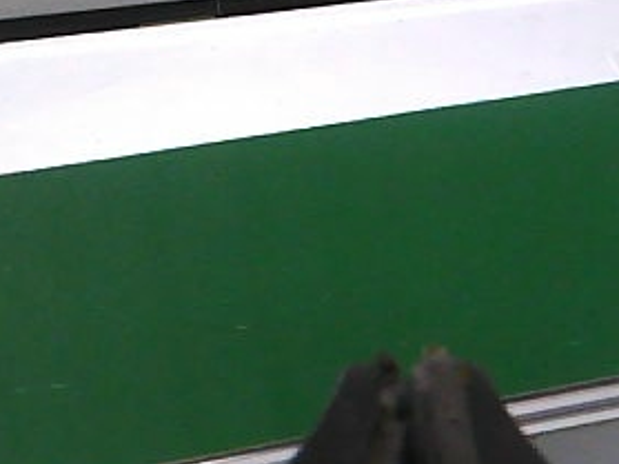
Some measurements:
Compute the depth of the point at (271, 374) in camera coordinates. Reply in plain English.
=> About 36.9 centimeters from the camera.
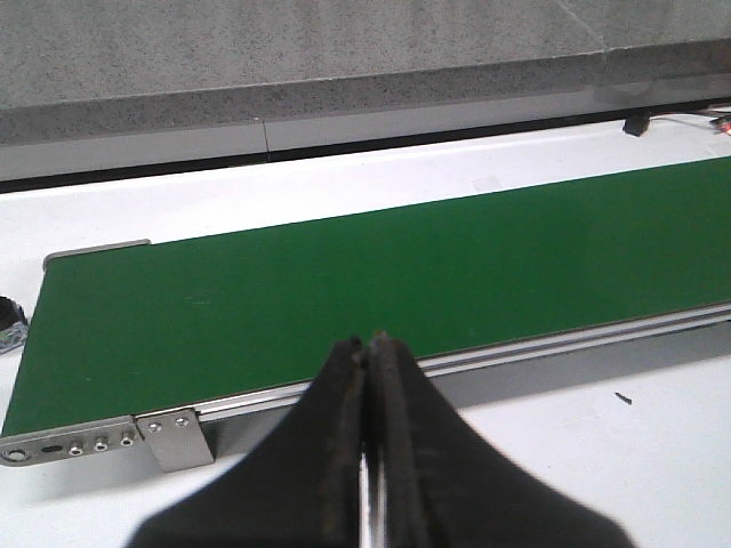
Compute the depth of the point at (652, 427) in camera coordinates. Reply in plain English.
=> About 39.4 centimeters from the camera.
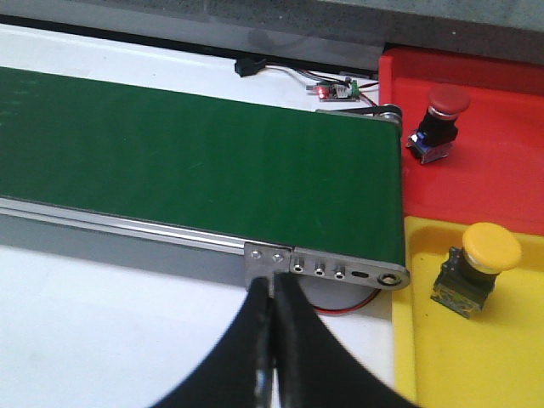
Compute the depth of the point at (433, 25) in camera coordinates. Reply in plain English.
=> About 46.6 centimeters from the camera.
